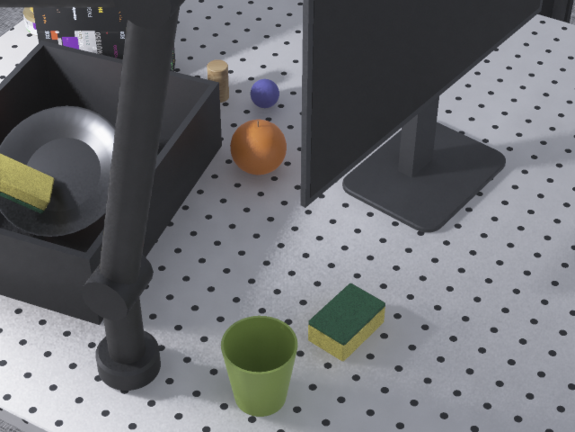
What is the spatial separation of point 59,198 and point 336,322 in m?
0.444

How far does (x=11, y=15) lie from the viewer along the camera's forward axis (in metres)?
3.701

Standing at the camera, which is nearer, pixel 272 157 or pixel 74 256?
pixel 74 256

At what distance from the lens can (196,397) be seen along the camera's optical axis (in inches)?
56.51

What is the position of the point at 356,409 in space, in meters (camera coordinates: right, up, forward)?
(0.084, -0.237, 1.421)

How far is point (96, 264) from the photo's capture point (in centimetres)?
146.6

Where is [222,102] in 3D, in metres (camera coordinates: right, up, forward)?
(-0.105, 0.184, 1.878)

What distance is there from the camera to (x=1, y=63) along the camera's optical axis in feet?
6.425

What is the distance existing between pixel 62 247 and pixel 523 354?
0.601 meters

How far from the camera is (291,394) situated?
1439 mm

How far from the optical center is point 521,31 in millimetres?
2031

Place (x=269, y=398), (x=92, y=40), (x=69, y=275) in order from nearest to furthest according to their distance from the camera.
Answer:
1. (x=269, y=398)
2. (x=69, y=275)
3. (x=92, y=40)

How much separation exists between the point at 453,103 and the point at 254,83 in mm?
323

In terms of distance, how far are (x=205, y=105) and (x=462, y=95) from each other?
455mm

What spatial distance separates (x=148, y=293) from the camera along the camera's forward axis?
1.565 meters

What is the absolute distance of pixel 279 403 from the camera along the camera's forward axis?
140.9cm

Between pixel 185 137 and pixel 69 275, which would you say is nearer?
pixel 69 275
